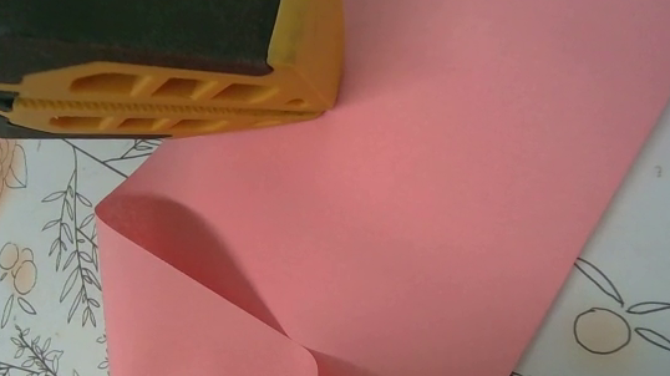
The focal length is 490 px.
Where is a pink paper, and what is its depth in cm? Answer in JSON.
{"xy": [396, 235], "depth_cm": 9.7}
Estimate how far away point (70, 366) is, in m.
0.125
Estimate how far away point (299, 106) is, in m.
0.096
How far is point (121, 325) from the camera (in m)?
0.118
